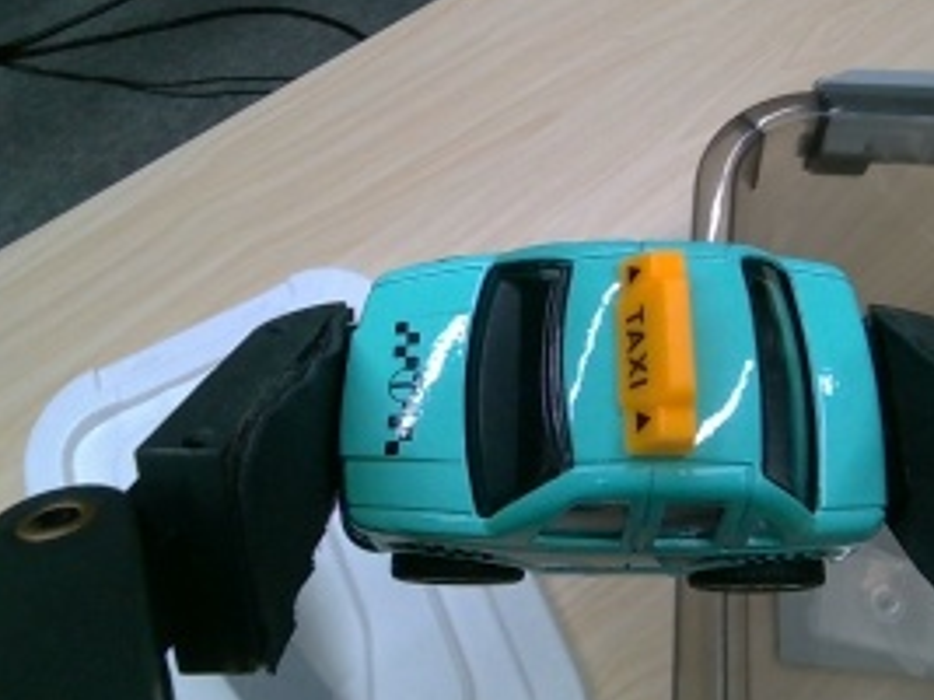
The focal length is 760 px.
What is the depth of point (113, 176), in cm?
124.6
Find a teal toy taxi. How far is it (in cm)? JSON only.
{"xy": [613, 400], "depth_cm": 8.1}
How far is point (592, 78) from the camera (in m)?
0.401
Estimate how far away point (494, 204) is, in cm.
36.7
